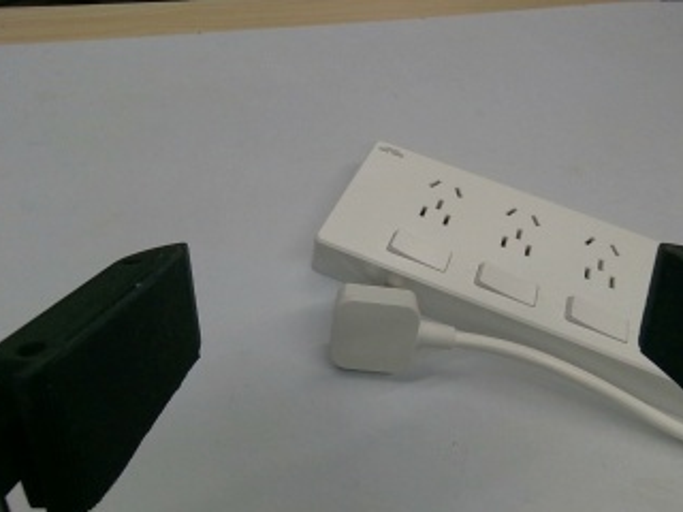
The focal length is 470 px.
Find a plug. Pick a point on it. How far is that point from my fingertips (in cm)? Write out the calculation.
Where the fingertips would meet: at (430, 264), depth ≈ 11.2 cm
Plug: at (380, 327), depth ≈ 19.1 cm
Ahead = object depth - fingertip depth = 19.1 - 11.2 = 7.9 cm
Right of the fingertips ≈ -1.3 cm
Down from the fingertips ≈ 2.7 cm
Straight-line distance = √(ahead² + right² + down²) = √(7.9² + (-1.3)² + 2.7²) = 8.4 cm
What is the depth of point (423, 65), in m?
0.367
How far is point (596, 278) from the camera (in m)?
0.227
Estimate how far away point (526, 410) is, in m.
0.207
